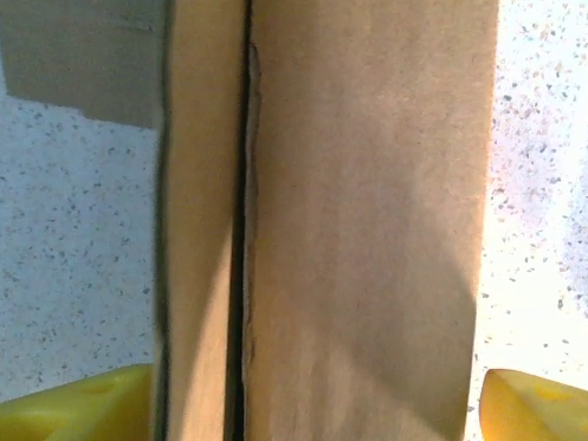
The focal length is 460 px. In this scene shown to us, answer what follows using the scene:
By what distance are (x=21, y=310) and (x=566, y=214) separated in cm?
31.7

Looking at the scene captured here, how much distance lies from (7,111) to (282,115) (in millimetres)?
269

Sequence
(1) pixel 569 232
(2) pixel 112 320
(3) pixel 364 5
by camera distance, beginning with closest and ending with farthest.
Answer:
(3) pixel 364 5, (1) pixel 569 232, (2) pixel 112 320

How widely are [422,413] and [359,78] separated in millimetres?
65

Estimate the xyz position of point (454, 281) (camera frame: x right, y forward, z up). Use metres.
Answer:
(0.031, 0.087, -0.012)

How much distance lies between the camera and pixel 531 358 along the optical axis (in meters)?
0.233

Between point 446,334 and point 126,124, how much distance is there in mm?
236

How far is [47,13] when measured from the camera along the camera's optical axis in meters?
0.277

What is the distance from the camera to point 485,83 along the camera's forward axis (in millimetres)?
82

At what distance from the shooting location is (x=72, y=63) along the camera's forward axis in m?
0.275

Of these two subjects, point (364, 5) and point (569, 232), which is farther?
point (569, 232)

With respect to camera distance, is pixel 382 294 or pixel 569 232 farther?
pixel 569 232

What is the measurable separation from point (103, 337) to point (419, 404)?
23.8 centimetres

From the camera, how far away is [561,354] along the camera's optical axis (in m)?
0.230

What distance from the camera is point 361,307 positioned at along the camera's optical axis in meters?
0.086

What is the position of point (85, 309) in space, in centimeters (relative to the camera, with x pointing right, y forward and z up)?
(-12.4, 28.0, -5.3)

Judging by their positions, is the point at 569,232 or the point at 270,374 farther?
the point at 569,232

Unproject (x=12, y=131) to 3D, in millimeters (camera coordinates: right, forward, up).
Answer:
(-170, 285, 54)

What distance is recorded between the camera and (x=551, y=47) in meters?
0.226

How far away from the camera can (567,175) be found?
22.7cm

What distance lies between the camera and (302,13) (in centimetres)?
8.2

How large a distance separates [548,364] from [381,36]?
0.717ft

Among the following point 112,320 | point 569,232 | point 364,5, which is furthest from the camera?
point 112,320
